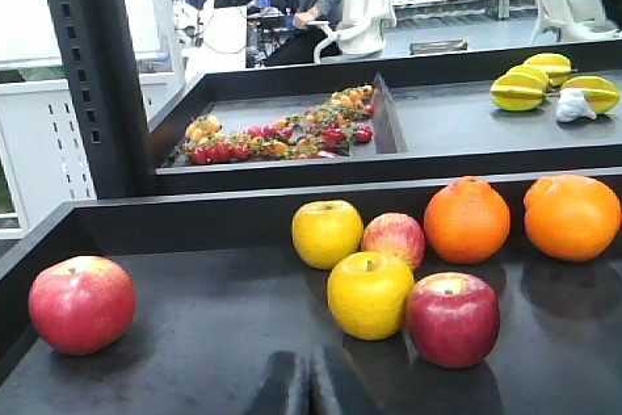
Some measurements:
| the red apple seen at (450,305)_width | 7.7 cm. |
